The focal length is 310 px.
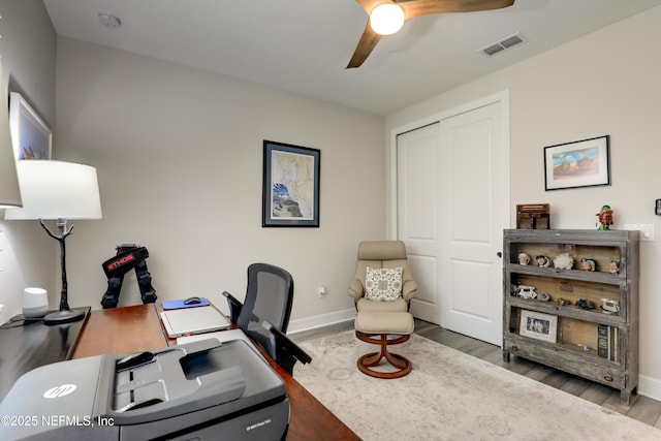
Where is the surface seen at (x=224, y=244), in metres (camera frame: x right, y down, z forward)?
(-1.06, 0.24, 3.12)

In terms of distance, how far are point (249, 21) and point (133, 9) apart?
0.79 m

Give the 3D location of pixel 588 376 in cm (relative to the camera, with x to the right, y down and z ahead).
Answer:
(187, 113, 227)

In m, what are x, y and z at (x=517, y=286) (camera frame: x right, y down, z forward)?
(1.69, 0.59, 2.81)

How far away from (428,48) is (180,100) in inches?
89.7

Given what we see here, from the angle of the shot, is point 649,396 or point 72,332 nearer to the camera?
point 72,332

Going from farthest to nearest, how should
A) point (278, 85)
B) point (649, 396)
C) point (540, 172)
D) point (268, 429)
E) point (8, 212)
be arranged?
point (278, 85) > point (540, 172) > point (649, 396) > point (8, 212) > point (268, 429)

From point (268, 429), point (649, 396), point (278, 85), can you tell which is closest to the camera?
point (268, 429)

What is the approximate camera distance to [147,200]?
2.75 meters

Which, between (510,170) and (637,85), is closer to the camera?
(637,85)

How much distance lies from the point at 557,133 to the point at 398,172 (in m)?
1.84

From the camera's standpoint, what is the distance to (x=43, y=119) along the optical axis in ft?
6.88

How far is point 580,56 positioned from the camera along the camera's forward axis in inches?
101

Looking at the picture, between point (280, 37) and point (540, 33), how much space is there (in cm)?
208

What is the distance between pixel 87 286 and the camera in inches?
98.4

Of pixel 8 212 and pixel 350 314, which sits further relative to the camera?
pixel 350 314

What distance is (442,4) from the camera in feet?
5.80

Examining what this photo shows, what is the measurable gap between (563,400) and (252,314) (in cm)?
219

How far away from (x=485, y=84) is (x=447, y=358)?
8.88 ft

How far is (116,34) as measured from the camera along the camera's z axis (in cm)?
245

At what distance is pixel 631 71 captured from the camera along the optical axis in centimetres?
231

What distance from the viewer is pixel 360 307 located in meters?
2.97

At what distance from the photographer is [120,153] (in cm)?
265
